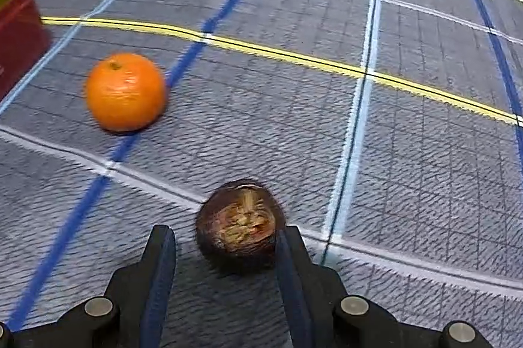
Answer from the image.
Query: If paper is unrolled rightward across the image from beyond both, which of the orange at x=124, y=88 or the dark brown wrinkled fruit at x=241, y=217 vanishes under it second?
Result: the dark brown wrinkled fruit
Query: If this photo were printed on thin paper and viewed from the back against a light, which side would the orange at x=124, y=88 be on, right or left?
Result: right
